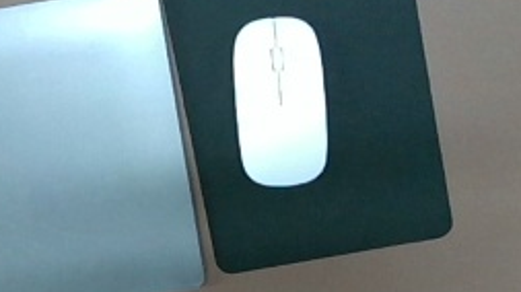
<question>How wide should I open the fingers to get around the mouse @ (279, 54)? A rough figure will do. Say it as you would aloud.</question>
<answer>six centimetres</answer>
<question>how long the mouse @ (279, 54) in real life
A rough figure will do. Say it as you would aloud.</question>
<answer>eleven centimetres</answer>
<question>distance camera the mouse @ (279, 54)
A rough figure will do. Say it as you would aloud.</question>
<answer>fifty-three centimetres</answer>
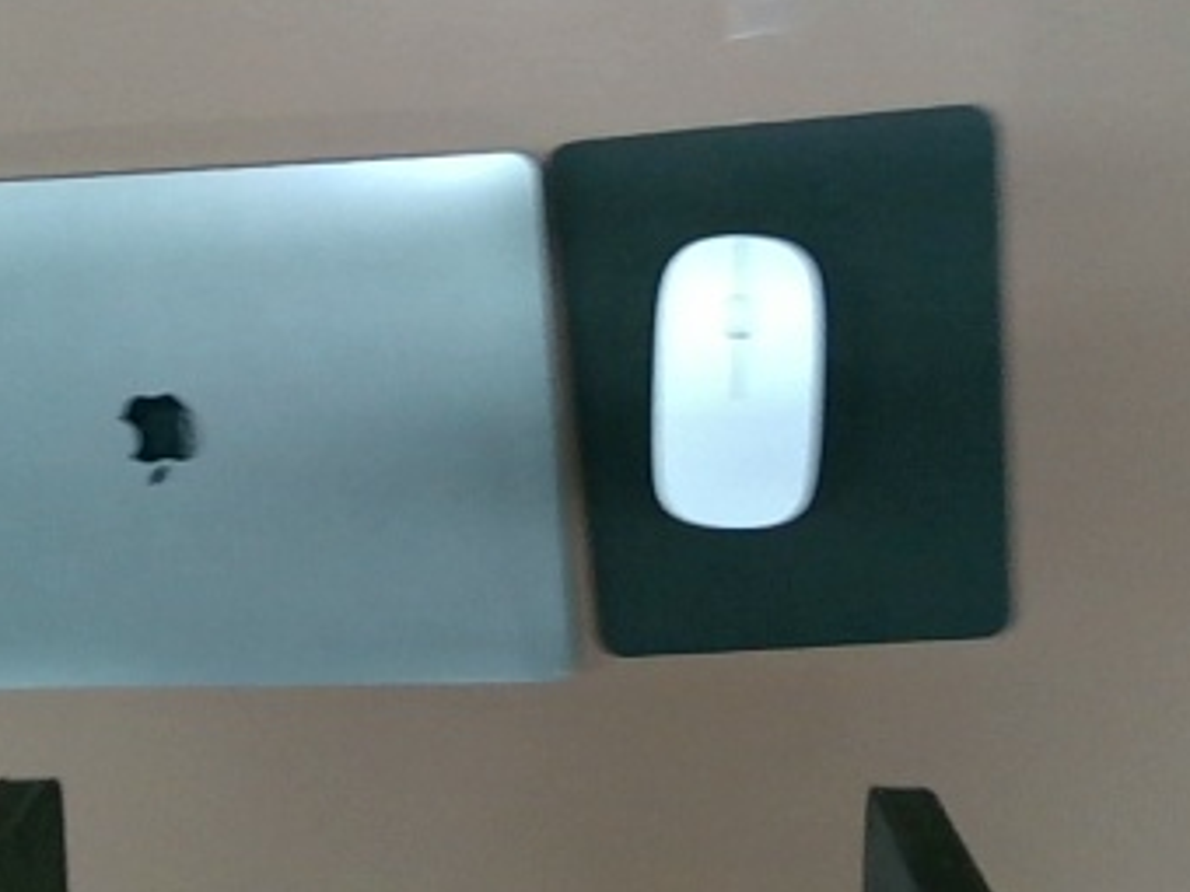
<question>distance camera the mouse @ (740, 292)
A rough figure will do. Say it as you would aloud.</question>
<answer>fifty-one centimetres</answer>
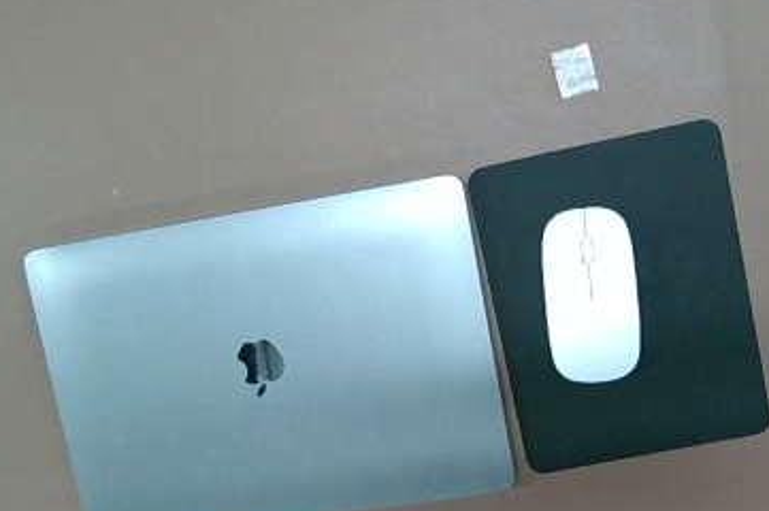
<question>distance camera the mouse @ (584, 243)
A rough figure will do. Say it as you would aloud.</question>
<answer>fifty-three centimetres</answer>
